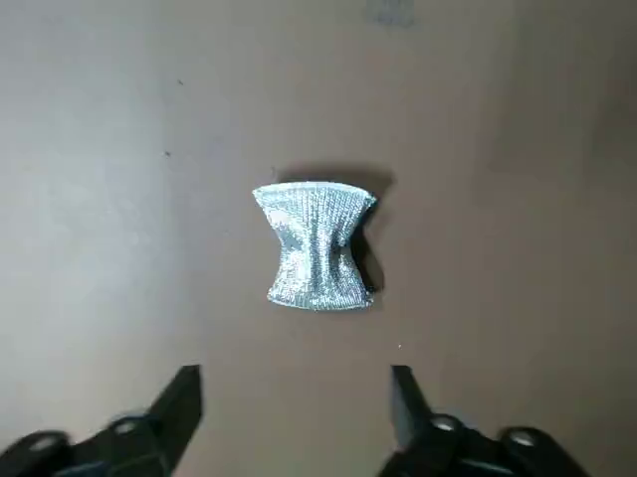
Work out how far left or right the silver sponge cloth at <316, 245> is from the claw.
0.005 m to the right
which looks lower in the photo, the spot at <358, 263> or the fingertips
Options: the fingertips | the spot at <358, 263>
the fingertips
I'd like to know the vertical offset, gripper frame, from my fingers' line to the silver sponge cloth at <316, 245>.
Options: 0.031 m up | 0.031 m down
0.031 m up
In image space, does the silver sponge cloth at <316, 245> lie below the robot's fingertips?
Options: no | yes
no
